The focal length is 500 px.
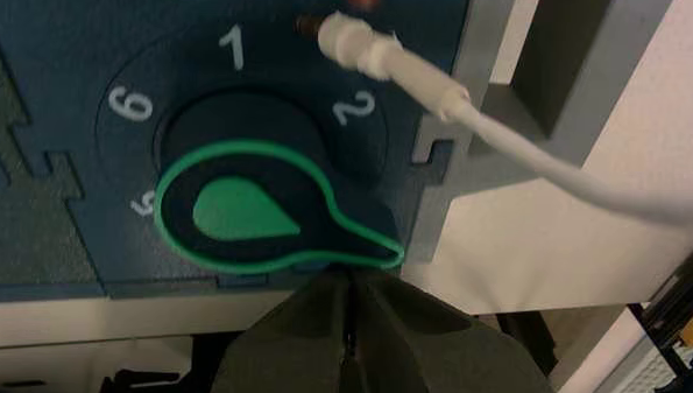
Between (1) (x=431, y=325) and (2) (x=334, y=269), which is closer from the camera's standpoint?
(1) (x=431, y=325)

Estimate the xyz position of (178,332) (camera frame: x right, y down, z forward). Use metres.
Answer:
(-0.116, 0.095, 0.339)

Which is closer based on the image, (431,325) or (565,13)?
(431,325)

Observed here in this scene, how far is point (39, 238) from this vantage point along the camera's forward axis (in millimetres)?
138

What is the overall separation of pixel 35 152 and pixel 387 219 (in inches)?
3.53

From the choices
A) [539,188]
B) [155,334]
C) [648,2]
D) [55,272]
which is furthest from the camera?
[155,334]

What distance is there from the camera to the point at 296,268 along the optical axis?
0.527 feet

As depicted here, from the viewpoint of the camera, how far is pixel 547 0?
13.3 centimetres

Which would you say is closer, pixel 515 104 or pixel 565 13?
pixel 565 13

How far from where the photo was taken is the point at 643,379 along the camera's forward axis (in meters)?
0.675

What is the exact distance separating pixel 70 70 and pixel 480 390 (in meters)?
0.102

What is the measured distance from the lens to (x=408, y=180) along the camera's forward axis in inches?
5.53

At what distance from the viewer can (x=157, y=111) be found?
114 mm

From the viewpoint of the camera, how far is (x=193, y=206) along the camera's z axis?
0.355ft

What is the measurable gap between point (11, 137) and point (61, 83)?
0.070 ft

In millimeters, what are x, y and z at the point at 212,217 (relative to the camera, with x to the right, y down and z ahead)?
(-30, 5, 111)

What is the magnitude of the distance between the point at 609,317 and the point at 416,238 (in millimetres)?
543

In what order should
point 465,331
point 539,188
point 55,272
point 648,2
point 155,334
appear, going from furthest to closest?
point 155,334 → point 539,188 → point 55,272 → point 648,2 → point 465,331

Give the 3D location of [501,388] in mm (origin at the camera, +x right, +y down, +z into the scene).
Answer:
(22, 28, 74)

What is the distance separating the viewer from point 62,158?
0.119 m

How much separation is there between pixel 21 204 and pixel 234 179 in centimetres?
6.8

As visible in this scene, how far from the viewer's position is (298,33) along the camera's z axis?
4.14 inches

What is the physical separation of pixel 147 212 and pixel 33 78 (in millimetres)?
46
